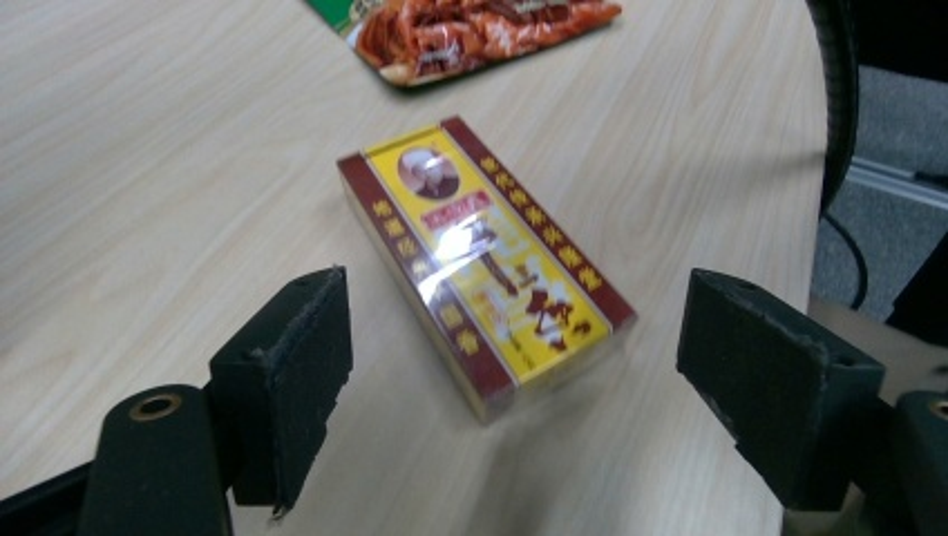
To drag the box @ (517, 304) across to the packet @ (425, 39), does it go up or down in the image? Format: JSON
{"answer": "up"}

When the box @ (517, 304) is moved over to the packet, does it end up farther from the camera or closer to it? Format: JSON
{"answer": "farther"}

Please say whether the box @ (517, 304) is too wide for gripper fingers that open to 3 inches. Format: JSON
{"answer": false}

